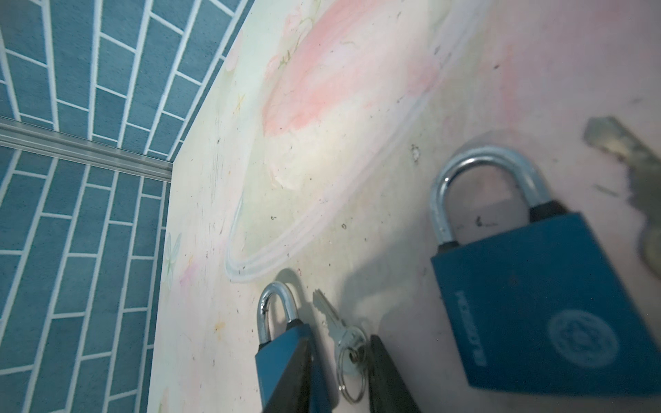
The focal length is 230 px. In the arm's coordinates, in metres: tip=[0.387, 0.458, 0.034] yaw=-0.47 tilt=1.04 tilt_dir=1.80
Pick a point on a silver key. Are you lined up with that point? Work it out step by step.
Silver key: at (337, 330)
Spot straight below the gripper: (357, 343)
Error right in the picture ≈ -0.012 m
Error up in the picture ≈ 0.004 m
Picture right, in the arm's axes = (cos(yaw), sin(yaw)) = (cos(-0.47), sin(-0.47)) = (0.892, -0.453)
Picture up, in the arm's axes = (-sin(yaw), cos(yaw)) = (0.453, 0.892)
Move = error right × picture right + error up × picture up = -0.012 × (0.892, -0.453) + 0.004 × (0.453, 0.892) = (-0.009, 0.009) m
New position = tip + move = (0.387, 0.458) + (-0.009, 0.009) = (0.378, 0.467) m
Length of the move = √((-0.009)² + 0.009²) = 0.013 m
Lined up (within 0.02 m)? 0.013 < 0.02, so yes
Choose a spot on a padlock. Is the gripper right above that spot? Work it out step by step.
Padlock: at (275, 353)
Spot straight below the gripper: (357, 343)
Error right in the picture ≈ -0.037 m
Error up in the picture ≈ -0.007 m
Picture right, in the arm's axes = (cos(yaw), sin(yaw)) = (cos(-0.47), sin(-0.47)) = (0.892, -0.453)
Picture up, in the arm's axes = (-sin(yaw), cos(yaw)) = (0.453, 0.892)
Move = error right × picture right + error up × picture up = -0.037 × (0.892, -0.453) + (-0.007) × (0.453, 0.892) = (-0.036, 0.011) m
New position = tip + move = (0.387, 0.458) + (-0.036, 0.011) = (0.351, 0.469) m
Length of the move = √((-0.036)² + 0.011²) = 0.038 m
Lined up (within 0.02 m)? 0.038 ≥ 0.02, so no
